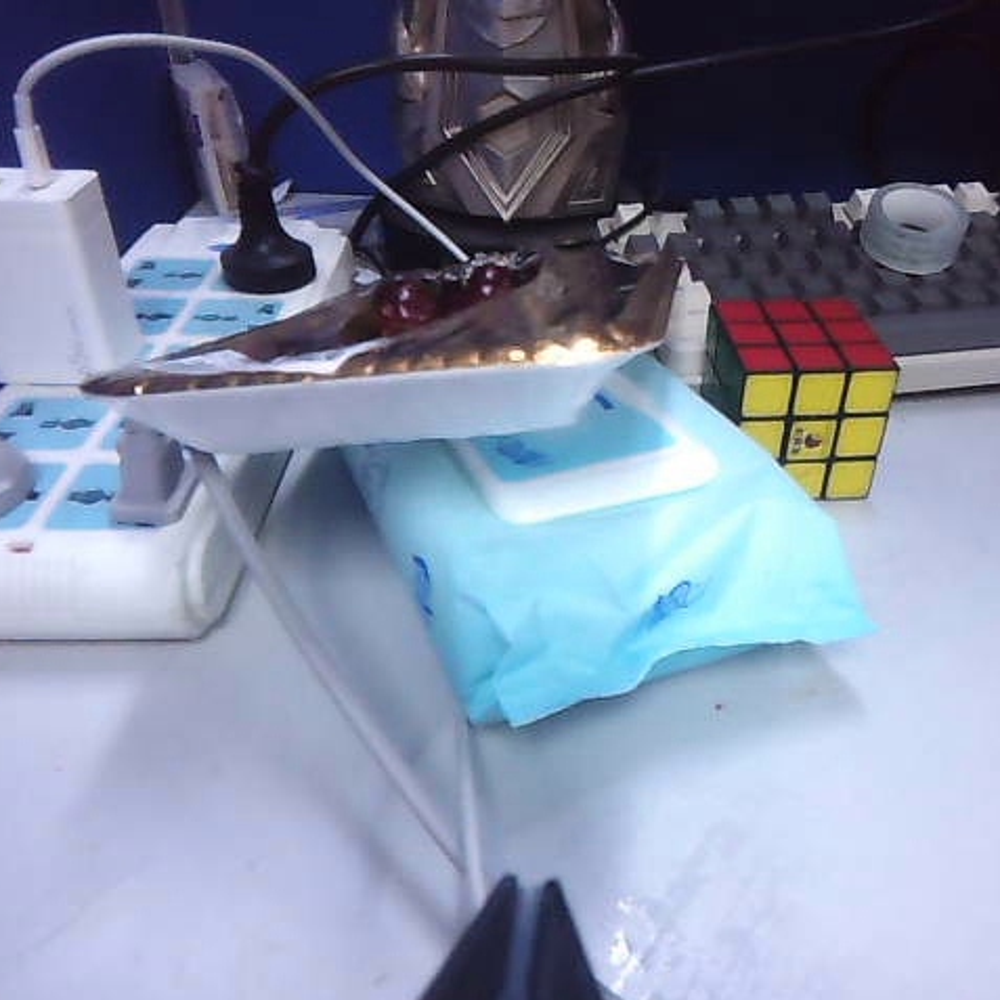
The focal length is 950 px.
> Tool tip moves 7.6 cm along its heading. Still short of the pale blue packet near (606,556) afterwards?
yes
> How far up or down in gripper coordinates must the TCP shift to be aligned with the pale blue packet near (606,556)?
down 5.4 cm
